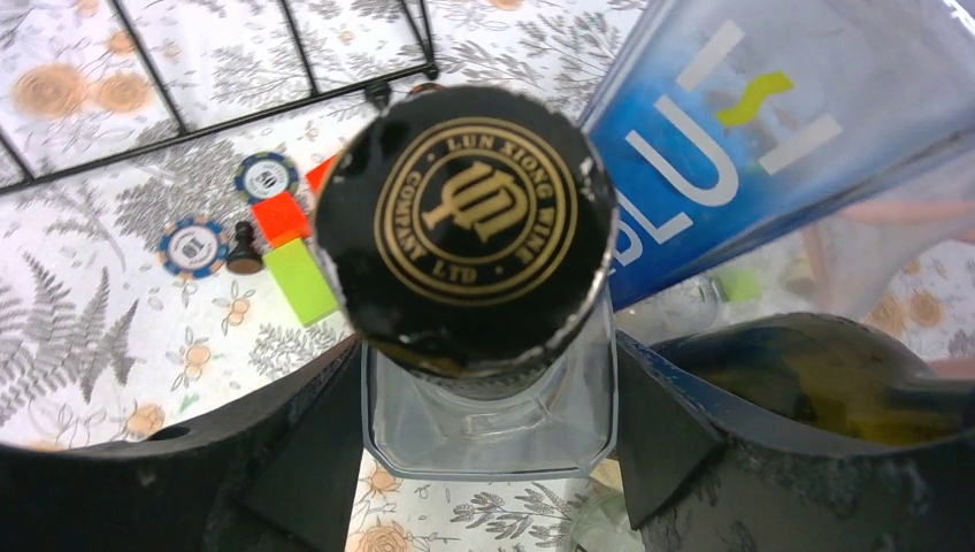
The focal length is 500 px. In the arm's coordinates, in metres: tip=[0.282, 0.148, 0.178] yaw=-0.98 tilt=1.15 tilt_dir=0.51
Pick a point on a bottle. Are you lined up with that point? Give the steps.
Bottle: at (821, 368)
Where the gripper would land, going straight down: (489, 342)
Gap right in the image ≈ 0.083 m
Gap up in the image ≈ -0.011 m
Image right, in the arm's axes = (cos(yaw), sin(yaw)) = (cos(-0.98), sin(-0.98)) = (0.557, -0.830)
Image up, in the arm's axes = (-sin(yaw), cos(yaw)) = (0.830, 0.557)
Move = gap right × image right + gap up × image up = 0.083 × (0.557, -0.830) + (-0.011) × (0.830, 0.557) = (0.037, -0.075) m
New position = tip + move = (0.282, 0.148) + (0.037, -0.075) = (0.319, 0.073) m
Distance to move = √(0.037² + (-0.075)²) = 0.084 m
Lined up (within 0.02 m)? 0.084 ≥ 0.02, so no
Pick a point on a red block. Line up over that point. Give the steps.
Red block: at (282, 221)
Where the gripper would land, going straight down: (489, 342)
Gap right in the image ≈ -0.105 m
Gap up in the image ≈ 0.095 m
Image right, in the arm's axes = (cos(yaw), sin(yaw)) = (cos(-0.98), sin(-0.98)) = (0.557, -0.830)
Image up, in the arm's axes = (-sin(yaw), cos(yaw)) = (0.830, 0.557)
Move = gap right × image right + gap up × image up = -0.105 × (0.557, -0.830) + 0.095 × (0.830, 0.557) = (0.020, 0.140) m
New position = tip + move = (0.282, 0.148) + (0.020, 0.140) = (0.302, 0.288) m
Distance to move = √(0.020² + 0.140²) = 0.141 m
Lined up before moving (within 0.02 m)? 0.141 ≥ 0.02, so no
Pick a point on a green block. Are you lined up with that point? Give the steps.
Green block: at (296, 273)
Where the gripper would land, going straight down: (489, 342)
Gap right in the image ≈ -0.095 m
Gap up in the image ≈ 0.064 m
Image right, in the arm's axes = (cos(yaw), sin(yaw)) = (cos(-0.98), sin(-0.98)) = (0.557, -0.830)
Image up, in the arm's axes = (-sin(yaw), cos(yaw)) = (0.830, 0.557)
Move = gap right × image right + gap up × image up = -0.095 × (0.557, -0.830) + 0.064 × (0.830, 0.557) = (0.000, 0.114) m
New position = tip + move = (0.282, 0.148) + (0.000, 0.114) = (0.282, 0.262) m
Distance to move = √(0.000² + 0.114²) = 0.114 m
Lined up (within 0.02 m)? 0.114 ≥ 0.02, so no
